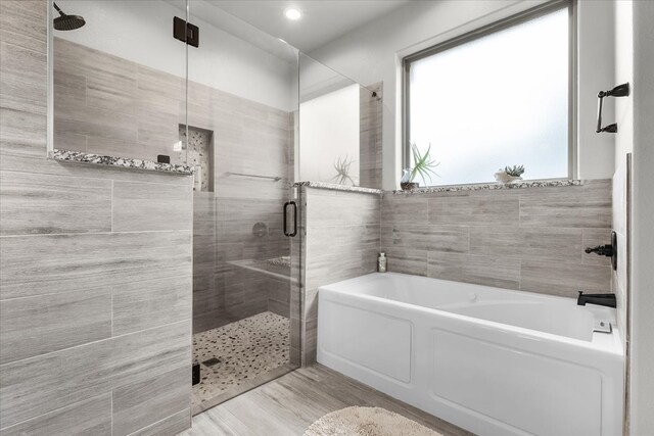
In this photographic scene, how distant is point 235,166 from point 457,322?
1492 millimetres

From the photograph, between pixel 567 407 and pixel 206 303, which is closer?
pixel 567 407

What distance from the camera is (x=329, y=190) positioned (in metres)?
2.32

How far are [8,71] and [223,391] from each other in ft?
5.60

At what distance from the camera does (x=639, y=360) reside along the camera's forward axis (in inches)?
36.2

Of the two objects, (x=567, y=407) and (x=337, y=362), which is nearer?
(x=567, y=407)

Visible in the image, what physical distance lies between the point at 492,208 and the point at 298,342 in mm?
1643

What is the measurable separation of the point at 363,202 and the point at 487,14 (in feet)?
5.47

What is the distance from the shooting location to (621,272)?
4.08 feet

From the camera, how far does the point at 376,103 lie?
113 inches

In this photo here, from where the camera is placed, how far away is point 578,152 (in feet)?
6.33

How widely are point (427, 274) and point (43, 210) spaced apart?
2364mm

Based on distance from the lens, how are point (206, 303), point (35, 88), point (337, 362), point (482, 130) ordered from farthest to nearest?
point (482, 130) > point (337, 362) > point (206, 303) > point (35, 88)

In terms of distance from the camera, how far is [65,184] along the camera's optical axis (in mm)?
1149

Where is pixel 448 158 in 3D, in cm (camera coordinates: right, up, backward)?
(103, 50, -266)

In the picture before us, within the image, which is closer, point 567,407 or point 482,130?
point 567,407

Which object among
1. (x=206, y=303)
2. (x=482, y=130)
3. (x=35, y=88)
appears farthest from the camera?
(x=482, y=130)

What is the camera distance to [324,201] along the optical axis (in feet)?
7.45

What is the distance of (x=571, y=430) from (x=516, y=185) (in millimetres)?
1404

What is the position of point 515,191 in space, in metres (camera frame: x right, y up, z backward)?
(1.27, 0.18, -2.11)

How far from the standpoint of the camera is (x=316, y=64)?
8.19ft

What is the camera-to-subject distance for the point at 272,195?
6.82ft

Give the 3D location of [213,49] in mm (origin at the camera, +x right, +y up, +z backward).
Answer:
(-647, 958, -1779)
